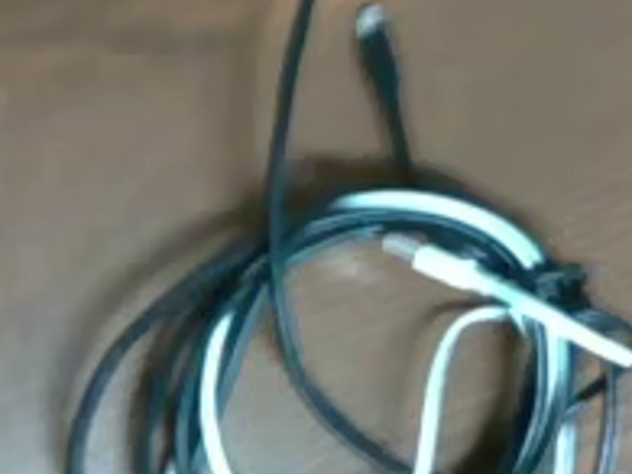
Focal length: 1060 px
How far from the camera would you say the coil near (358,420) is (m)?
~0.329 metres
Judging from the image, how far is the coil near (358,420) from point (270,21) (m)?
~0.128 metres
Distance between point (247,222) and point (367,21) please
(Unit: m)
~0.075 metres
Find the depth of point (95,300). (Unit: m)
~0.308 metres
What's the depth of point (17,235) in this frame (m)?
~0.303 metres
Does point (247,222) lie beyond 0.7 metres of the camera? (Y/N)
N
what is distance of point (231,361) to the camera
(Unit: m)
~0.302 metres
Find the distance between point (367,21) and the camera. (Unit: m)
~0.336 metres
